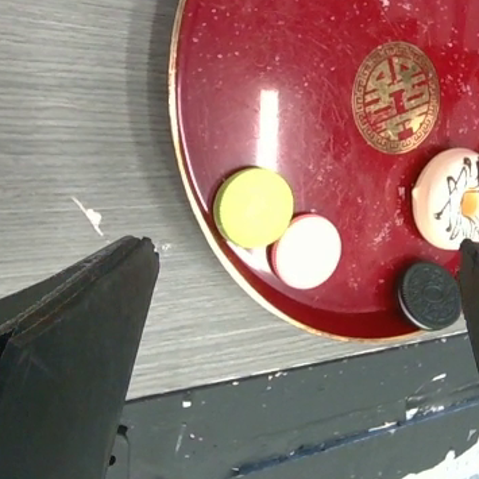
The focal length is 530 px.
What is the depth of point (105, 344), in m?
0.11
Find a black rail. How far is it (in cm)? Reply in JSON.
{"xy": [328, 428], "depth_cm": 35.2}
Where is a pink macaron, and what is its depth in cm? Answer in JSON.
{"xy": [306, 250], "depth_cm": 30.9}
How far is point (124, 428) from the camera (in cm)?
28.0
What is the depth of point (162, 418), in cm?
29.1
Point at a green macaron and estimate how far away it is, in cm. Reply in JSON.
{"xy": [252, 205], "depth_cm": 28.5}
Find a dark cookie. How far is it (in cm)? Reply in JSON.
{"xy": [429, 296], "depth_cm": 34.3}
